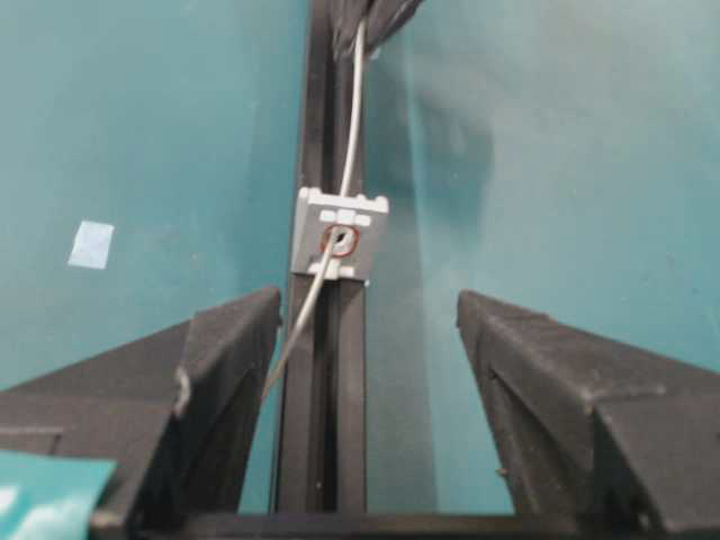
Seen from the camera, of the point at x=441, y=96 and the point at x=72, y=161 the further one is the point at x=441, y=96.
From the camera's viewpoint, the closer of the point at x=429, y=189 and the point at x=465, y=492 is the point at x=465, y=492.
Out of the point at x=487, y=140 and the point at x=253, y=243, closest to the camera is the point at x=253, y=243.
